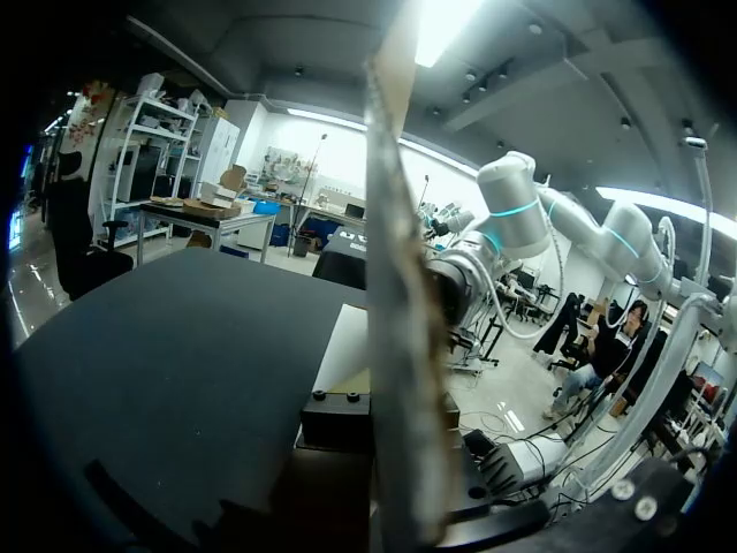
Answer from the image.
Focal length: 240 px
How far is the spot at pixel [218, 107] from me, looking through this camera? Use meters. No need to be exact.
2.21 m or so.
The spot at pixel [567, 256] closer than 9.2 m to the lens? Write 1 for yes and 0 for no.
1
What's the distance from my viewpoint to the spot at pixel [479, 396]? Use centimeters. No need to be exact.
The camera is 159 cm from the spot at pixel [479, 396].
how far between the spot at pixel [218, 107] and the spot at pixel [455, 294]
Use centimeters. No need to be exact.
It's about 406 cm.
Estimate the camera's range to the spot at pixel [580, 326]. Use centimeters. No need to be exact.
Around 269 cm.
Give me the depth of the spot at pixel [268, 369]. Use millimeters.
Roughly 299 mm from the viewpoint.
